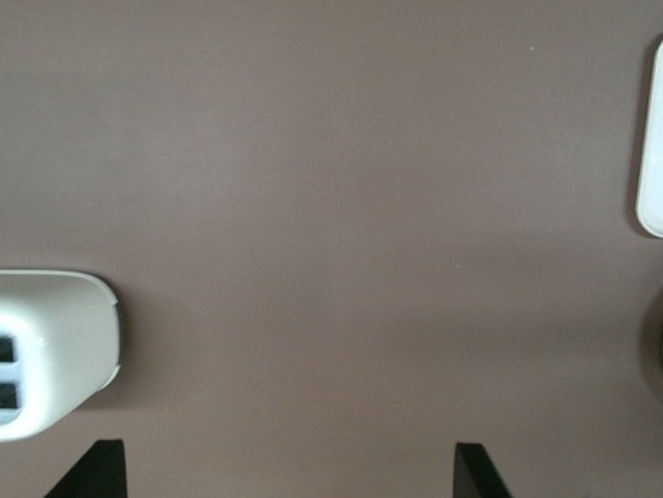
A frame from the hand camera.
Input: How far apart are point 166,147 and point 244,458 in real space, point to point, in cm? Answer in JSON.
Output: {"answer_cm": 36.2}
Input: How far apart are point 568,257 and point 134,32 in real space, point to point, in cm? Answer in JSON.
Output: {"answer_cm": 53.1}
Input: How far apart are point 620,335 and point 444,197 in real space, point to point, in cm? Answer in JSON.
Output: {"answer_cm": 25.4}
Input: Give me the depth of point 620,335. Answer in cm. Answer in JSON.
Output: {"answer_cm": 62.7}
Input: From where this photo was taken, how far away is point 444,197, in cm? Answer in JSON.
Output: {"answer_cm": 61.3}
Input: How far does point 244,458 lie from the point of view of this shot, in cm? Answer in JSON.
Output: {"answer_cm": 63.7}
